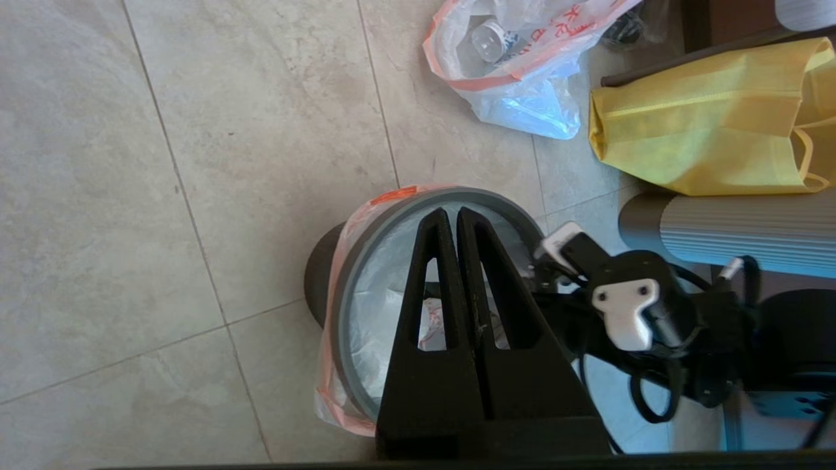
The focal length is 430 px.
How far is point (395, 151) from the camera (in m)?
0.692
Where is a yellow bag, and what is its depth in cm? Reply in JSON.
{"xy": [712, 128], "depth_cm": 72.5}
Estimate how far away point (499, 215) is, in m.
0.401
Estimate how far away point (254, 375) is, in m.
0.612
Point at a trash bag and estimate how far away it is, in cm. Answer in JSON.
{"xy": [514, 90], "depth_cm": 61.4}
